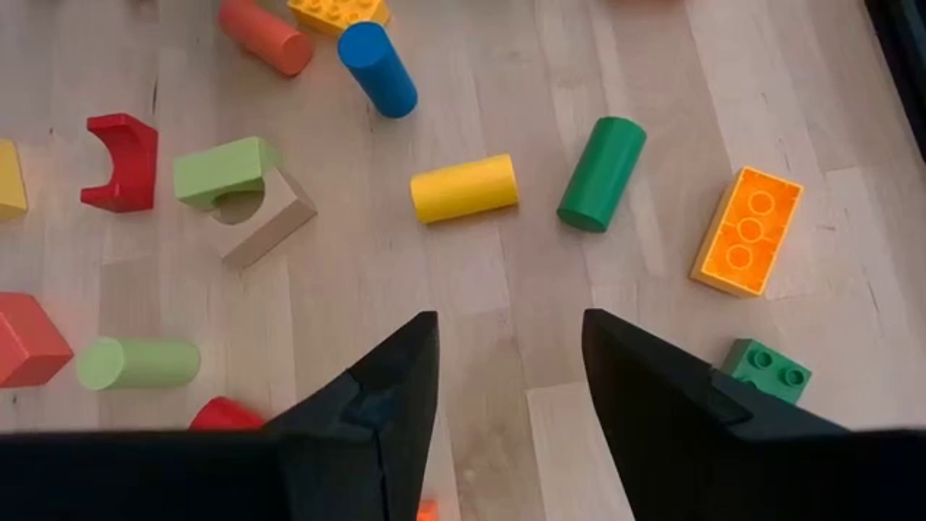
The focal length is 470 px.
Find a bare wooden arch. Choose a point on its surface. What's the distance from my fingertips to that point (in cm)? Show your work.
Where the fingertips would meet: pixel (507, 341), depth ≈ 10.9 cm
Bare wooden arch: pixel (275, 219), depth ≈ 29.0 cm
Forward = object depth - fingertip depth = 29.0 - 10.9 = 18.1 cm
Right of the fingertips ≈ -12.6 cm
Down from the fingertips ≈ -4.4 cm
Total distance = sqrt(forward^2 + right^2 + down^2) = sqrt(18.1^2 + (-12.6)^2 + (-4.4)^2) = 22.5 cm
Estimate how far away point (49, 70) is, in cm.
37.2
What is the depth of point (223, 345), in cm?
30.6
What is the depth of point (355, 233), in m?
0.307
